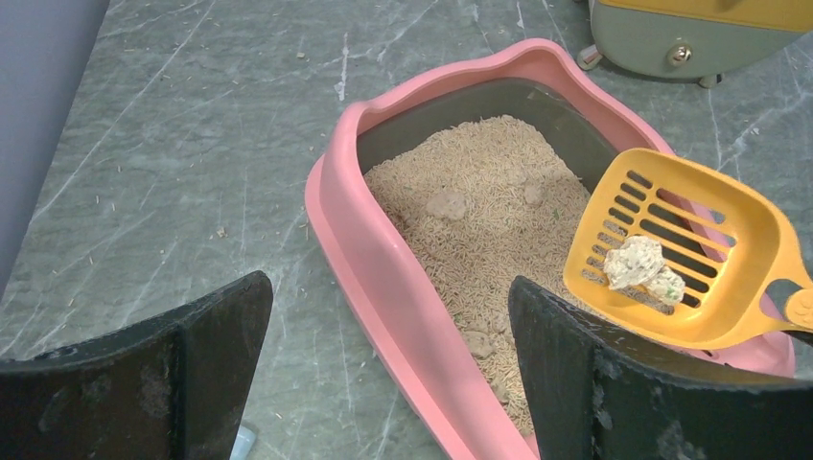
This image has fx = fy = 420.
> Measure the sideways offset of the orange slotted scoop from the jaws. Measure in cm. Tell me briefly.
Just about 19.4 cm to the right.
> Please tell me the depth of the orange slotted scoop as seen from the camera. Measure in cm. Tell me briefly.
It's roughly 24.6 cm from the lens.
